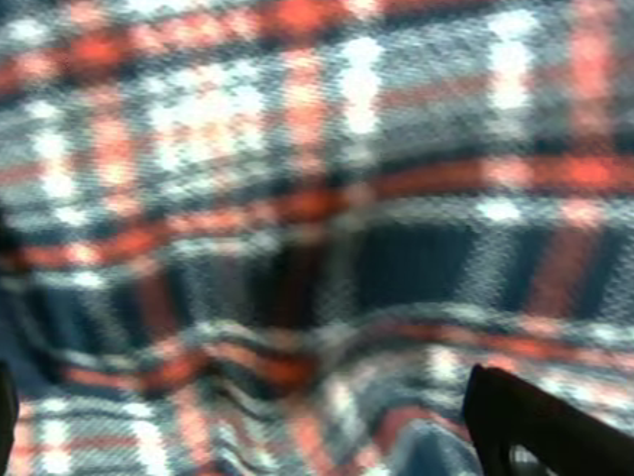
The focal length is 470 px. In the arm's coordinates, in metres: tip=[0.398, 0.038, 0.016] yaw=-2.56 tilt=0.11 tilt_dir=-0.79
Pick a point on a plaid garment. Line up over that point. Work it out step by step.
Plaid garment: at (348, 164)
Spot straight below the gripper: (253, 327)
Offset right in the picture ~ 0.020 m
Offset up in the picture ~ 0.042 m
Picture right, in the arm's axes = (cos(yaw), sin(yaw)) = (cos(-2.56), sin(-2.56)) = (-0.836, -0.549)
Picture up, in the arm's axes = (-sin(yaw), cos(yaw)) = (0.549, -0.836)
Move = offset right * picture right + offset up * picture up = 0.020 * (-0.836, -0.549) + 0.042 * (0.549, -0.836) = (0.006, -0.046) m
Target = tip + move = (0.398, 0.038) + (0.006, -0.046) = (0.404, -0.008) m
Length of the move = sqrt(0.006**2 + (-0.046)**2) = 0.046 m
Lined up before the move (within 0.02 m)? 0.046 >= 0.02, so no
